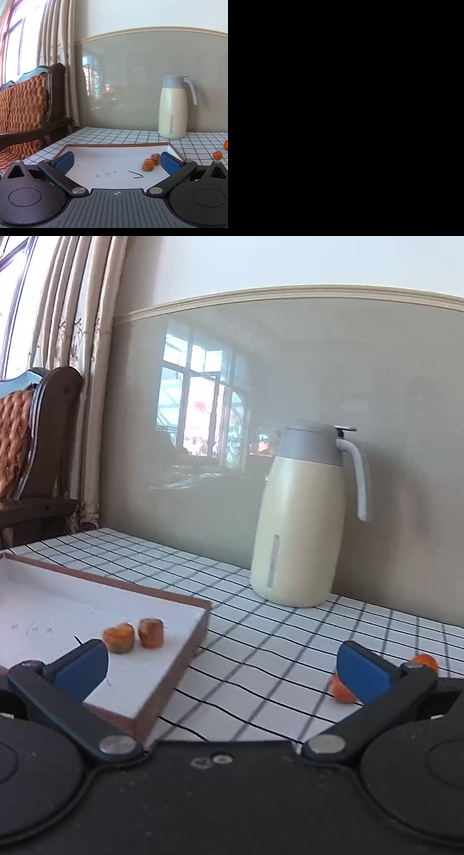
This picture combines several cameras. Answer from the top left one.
Prompt: How far is the shallow brown-rimmed white tray at (118, 145) from me, looking through this camera? Answer in a sentence.
Response: The shallow brown-rimmed white tray at (118, 145) lies at roughly 39.8 centimetres from the camera.

Prompt: Identify whichever of the spot at pixel (143, 157) and the spot at pixel (12, 174) lies farther from the camera. Answer in a sentence.
Response: Between the spot at pixel (143, 157) and the spot at pixel (12, 174), the more distant from the lens is the spot at pixel (143, 157).

Prompt: How far does the camera sit from the spot at pixel (219, 126)? Answer in a sentence.
Response: Seen from the camera, the spot at pixel (219, 126) lies at a depth of 55.2 centimetres.

